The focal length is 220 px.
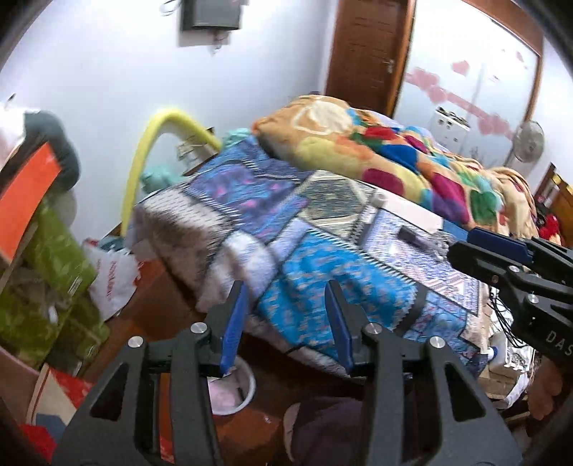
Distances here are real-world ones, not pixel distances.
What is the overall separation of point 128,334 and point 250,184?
29.70 inches

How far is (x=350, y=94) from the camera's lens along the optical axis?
2395 mm

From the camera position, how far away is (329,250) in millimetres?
417

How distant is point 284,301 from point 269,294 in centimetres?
2.9

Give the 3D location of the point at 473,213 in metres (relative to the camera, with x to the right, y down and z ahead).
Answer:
(0.608, -0.059, 0.523)

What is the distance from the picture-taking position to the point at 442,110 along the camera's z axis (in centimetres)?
137.1

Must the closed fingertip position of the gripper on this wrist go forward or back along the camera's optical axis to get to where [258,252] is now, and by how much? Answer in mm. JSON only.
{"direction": "forward", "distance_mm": 259}

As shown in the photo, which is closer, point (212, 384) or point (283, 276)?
point (283, 276)

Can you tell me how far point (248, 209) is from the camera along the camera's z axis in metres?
0.429

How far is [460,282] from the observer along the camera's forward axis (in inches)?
14.69

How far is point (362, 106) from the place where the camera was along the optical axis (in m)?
2.415

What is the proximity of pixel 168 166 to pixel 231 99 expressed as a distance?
653 millimetres

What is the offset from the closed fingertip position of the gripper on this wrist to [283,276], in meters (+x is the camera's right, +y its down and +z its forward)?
(-0.006, 0.045, 0.254)

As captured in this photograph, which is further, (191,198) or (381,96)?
(381,96)

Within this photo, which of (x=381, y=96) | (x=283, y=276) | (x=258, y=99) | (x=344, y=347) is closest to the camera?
(x=344, y=347)

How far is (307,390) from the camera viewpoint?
0.595m

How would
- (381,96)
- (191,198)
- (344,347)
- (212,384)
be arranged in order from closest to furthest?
(344,347) → (191,198) → (212,384) → (381,96)

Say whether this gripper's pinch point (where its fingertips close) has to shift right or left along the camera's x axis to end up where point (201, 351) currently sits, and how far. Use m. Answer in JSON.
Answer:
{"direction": "left", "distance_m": 0.030}

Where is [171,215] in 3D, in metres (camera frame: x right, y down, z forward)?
(-0.238, -0.033, 0.406)

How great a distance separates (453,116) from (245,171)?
6.394 ft

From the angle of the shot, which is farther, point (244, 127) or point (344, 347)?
point (244, 127)

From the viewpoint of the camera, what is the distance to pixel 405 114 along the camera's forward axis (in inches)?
68.46

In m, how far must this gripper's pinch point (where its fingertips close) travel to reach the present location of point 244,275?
0.258

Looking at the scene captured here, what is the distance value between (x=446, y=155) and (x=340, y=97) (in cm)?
205.9

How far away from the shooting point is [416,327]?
0.338 meters

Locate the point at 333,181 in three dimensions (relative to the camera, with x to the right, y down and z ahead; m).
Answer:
(0.130, -0.140, 0.593)

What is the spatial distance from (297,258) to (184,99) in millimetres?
1122
